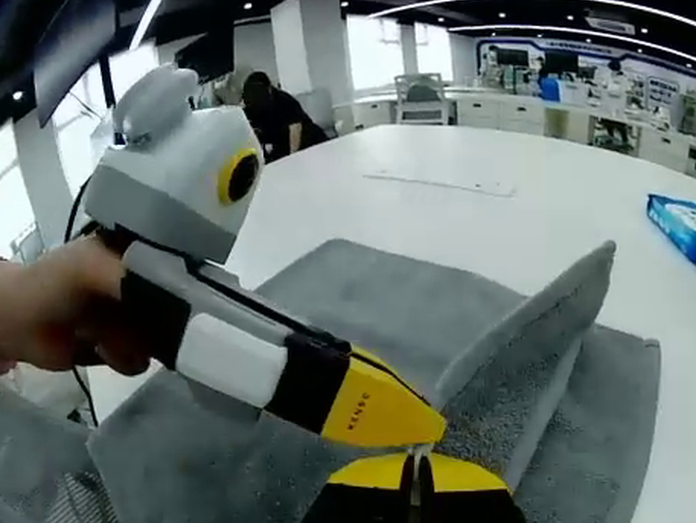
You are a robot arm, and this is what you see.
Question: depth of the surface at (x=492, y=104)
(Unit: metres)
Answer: 2.157

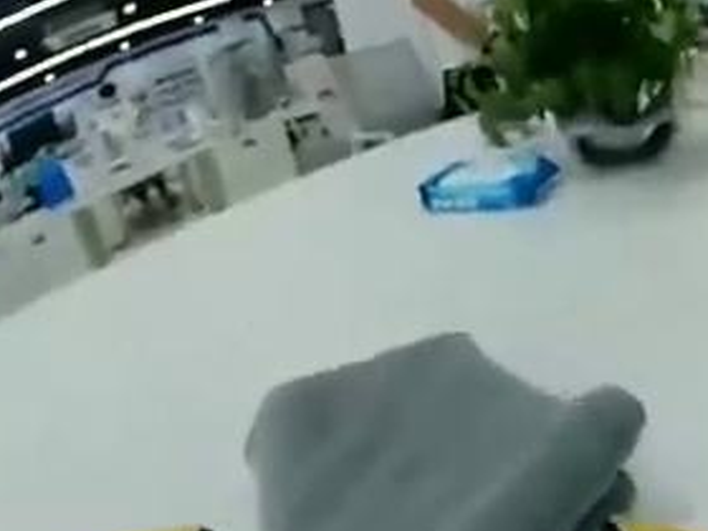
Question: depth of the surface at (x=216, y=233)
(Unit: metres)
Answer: 0.957

